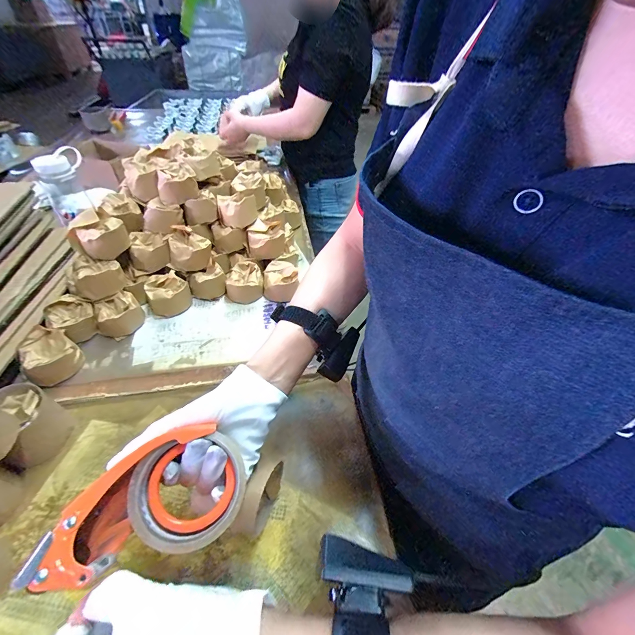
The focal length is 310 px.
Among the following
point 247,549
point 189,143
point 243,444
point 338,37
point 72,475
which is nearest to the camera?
point 243,444

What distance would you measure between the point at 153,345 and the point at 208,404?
305mm

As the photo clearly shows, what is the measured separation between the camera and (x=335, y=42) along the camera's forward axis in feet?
2.999

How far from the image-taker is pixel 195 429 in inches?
10.94

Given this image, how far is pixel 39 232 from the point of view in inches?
24.72

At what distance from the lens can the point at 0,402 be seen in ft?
1.354

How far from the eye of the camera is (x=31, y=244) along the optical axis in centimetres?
60.4

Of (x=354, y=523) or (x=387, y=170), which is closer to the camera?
(x=387, y=170)

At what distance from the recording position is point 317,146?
1.091 metres

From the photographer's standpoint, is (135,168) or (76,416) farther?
(135,168)

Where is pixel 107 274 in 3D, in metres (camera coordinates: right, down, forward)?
(-0.377, -0.077, 0.550)

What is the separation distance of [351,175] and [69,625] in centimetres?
127.5

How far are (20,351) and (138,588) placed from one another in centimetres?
44.3

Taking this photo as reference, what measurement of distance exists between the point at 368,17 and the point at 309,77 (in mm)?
239

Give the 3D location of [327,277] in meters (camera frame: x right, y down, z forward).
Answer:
(0.012, -0.048, 0.367)

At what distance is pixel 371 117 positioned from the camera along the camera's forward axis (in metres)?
1.098

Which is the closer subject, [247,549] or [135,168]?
[247,549]

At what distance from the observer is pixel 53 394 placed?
482 mm

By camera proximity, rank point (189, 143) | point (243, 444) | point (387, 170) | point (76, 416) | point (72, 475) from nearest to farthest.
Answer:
point (387, 170)
point (243, 444)
point (72, 475)
point (76, 416)
point (189, 143)

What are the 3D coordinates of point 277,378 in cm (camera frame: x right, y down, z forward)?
(-4.4, 6.8, 34.0)

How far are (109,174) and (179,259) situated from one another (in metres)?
0.771

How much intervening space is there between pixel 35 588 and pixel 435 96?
1.360ft

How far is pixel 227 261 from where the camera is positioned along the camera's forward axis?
680 millimetres
